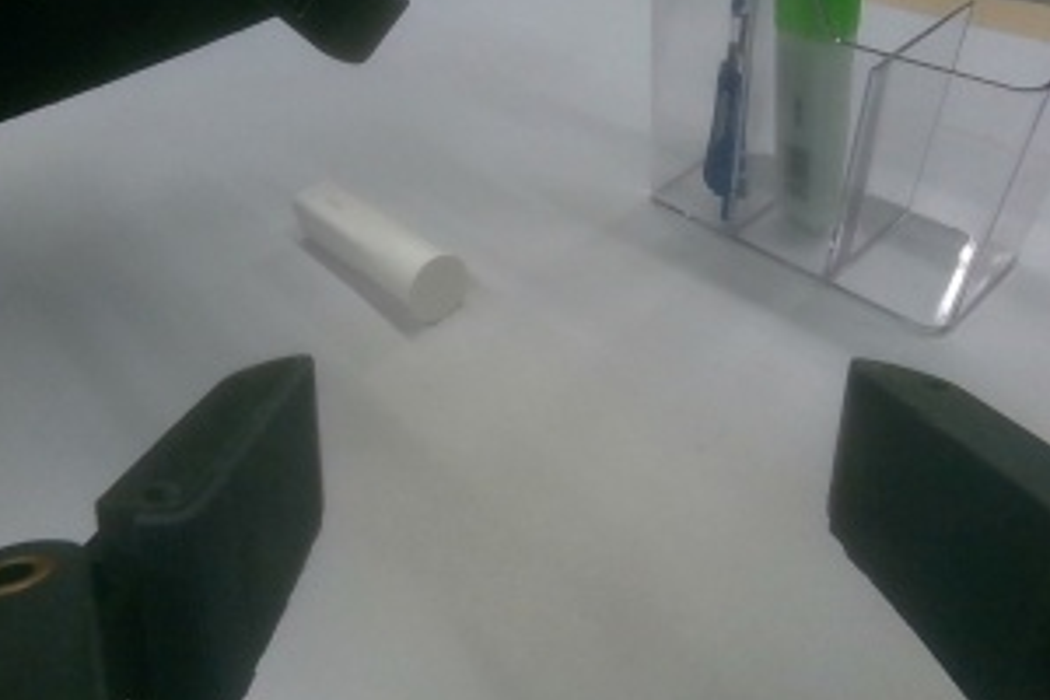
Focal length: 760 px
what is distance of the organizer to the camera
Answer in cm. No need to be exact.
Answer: 23 cm.
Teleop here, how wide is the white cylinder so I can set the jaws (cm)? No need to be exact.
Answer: 2 cm.
